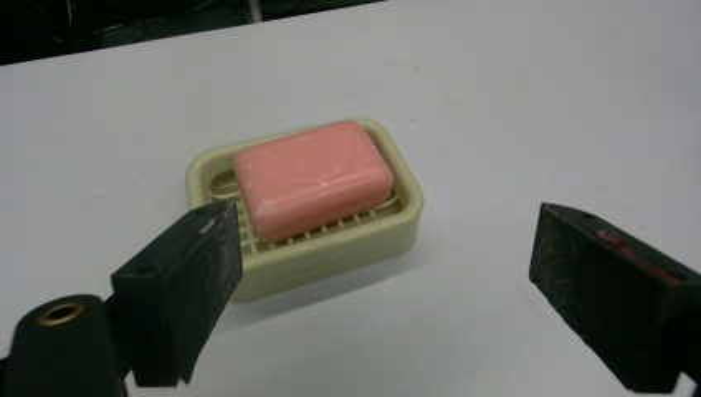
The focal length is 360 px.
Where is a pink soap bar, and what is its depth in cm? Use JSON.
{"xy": [314, 177], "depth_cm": 18.3}
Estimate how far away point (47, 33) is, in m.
1.187
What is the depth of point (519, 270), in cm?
20.7
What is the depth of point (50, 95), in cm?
28.2
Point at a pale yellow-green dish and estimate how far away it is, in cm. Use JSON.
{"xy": [369, 237], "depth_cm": 18.4}
